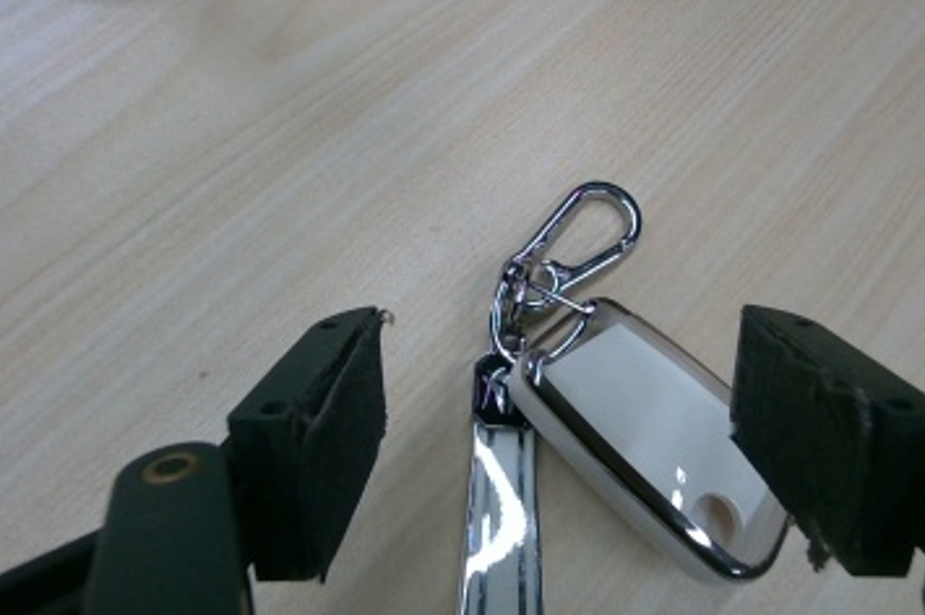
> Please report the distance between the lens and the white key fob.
124 mm.
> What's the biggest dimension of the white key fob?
66 mm.
